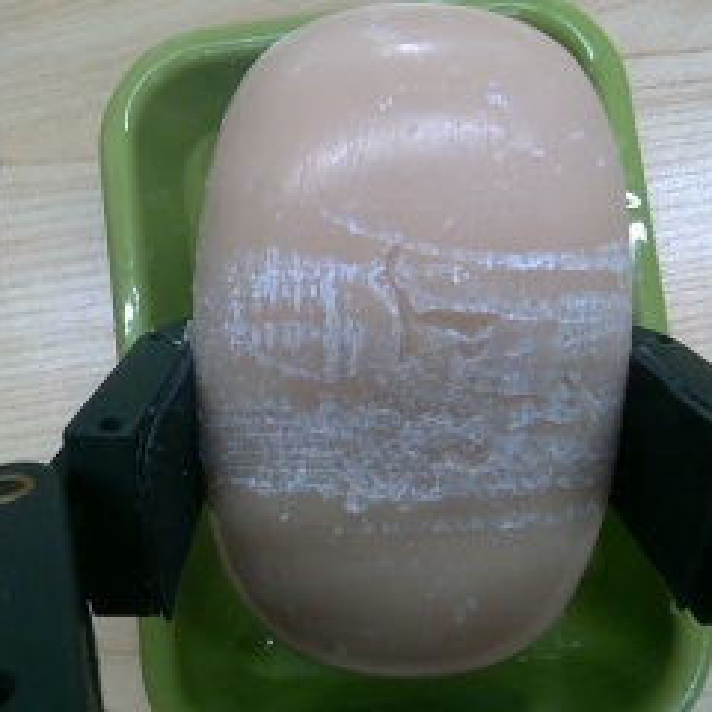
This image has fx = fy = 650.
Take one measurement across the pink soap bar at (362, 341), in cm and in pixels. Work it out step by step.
Physical size ≈ 5.2 cm
Opposite edges: (191, 341), (630, 341)
Size in pixels = 630 - 191 = 439 px
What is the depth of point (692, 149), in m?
0.14
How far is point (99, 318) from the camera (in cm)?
14.9
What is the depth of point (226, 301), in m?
0.07
